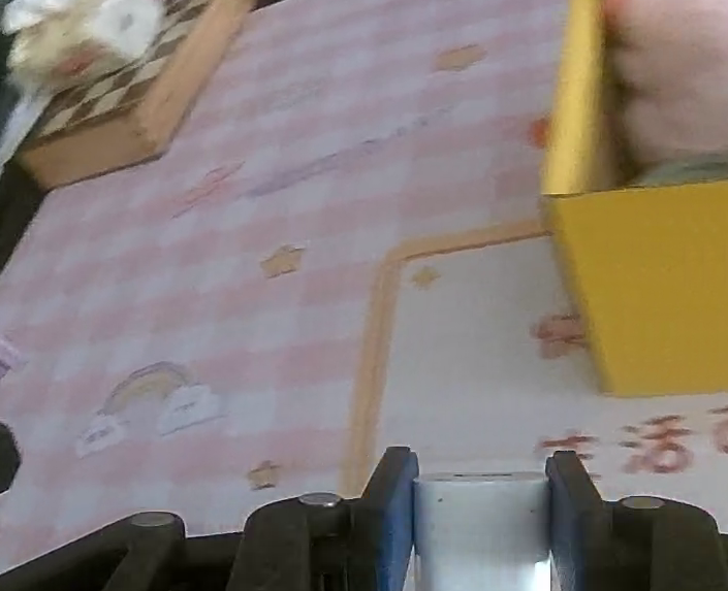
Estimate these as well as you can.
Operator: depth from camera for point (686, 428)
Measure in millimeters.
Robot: ~291 mm
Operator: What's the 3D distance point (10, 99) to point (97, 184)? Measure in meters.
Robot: ~0.176 m
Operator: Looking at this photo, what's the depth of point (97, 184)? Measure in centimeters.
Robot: ~63.8 cm
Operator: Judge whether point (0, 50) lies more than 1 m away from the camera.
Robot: No
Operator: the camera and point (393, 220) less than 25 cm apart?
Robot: No
